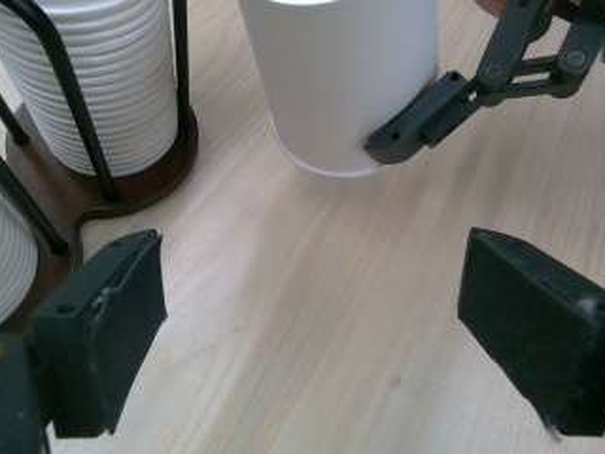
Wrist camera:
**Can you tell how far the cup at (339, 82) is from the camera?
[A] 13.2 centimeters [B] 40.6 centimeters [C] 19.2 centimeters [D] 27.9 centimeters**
A

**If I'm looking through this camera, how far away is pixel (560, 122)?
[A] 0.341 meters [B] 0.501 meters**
A

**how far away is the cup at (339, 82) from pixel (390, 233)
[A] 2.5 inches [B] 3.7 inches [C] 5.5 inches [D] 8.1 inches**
C

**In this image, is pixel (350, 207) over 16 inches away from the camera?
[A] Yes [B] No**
B

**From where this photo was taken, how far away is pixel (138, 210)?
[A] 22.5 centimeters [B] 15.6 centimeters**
A

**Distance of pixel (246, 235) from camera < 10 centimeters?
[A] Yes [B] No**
B

